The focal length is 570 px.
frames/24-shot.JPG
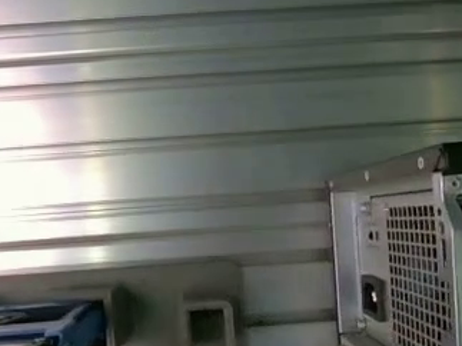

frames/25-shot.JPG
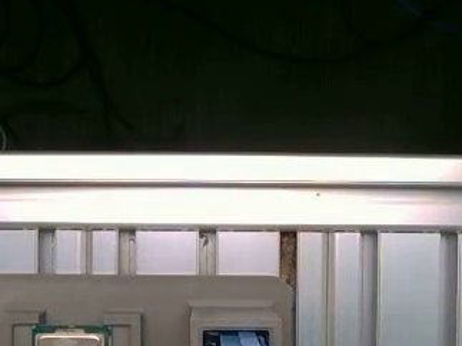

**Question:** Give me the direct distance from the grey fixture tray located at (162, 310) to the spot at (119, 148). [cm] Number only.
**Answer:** 88.2

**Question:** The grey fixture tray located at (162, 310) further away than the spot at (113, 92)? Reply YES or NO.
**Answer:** NO.

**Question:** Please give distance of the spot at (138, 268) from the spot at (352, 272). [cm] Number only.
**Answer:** 10.6

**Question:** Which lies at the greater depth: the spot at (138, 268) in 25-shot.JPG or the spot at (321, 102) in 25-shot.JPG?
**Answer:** spot at (321, 102) in 25-shot.JPG

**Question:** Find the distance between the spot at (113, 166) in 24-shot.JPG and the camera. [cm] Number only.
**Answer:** 36.7

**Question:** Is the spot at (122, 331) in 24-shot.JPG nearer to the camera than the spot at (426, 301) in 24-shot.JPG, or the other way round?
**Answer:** spot at (426, 301) in 24-shot.JPG

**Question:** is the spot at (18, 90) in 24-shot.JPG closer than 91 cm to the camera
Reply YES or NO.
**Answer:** YES.

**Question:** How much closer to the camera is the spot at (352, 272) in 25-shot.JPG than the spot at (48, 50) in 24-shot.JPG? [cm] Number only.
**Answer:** 9.1

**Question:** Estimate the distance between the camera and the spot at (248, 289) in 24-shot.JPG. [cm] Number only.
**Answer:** 36.6

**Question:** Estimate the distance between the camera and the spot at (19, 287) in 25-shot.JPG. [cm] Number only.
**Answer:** 26.2

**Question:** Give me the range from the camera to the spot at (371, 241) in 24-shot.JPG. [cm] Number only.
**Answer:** 33.8

